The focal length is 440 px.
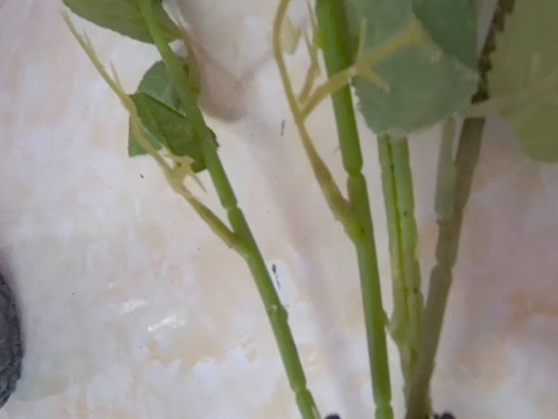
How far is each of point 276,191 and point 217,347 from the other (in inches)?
2.64

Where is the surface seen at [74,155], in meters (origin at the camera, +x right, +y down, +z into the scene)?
(-0.100, -0.027, 0.255)

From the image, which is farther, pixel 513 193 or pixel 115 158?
pixel 115 158

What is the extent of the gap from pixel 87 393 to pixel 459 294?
8.67 inches

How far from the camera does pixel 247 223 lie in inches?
6.58

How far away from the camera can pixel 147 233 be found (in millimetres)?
213

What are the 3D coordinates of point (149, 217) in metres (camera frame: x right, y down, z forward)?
(-0.054, 0.003, 0.211)

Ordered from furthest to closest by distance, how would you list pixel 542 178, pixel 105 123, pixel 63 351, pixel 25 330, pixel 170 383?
pixel 25 330 → pixel 63 351 → pixel 105 123 → pixel 170 383 → pixel 542 178

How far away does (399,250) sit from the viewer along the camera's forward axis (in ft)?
0.329

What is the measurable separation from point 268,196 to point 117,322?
0.119 m

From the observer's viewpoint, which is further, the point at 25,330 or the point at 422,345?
the point at 25,330

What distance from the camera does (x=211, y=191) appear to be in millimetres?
181

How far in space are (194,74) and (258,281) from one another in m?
0.079

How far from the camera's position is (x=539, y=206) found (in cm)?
9.5

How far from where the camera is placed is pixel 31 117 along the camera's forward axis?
28.6 centimetres

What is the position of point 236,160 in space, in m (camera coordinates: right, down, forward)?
(-0.014, -0.017, 0.169)

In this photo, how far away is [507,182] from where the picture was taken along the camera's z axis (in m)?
0.099

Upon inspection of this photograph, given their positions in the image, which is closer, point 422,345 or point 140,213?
point 422,345

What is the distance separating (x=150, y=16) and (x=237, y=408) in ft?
0.460

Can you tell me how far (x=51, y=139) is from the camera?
27.1 cm

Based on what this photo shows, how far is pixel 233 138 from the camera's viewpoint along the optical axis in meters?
0.169

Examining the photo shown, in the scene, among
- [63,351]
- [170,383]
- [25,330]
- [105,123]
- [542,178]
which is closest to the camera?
[542,178]

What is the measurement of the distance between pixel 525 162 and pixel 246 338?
0.388 feet
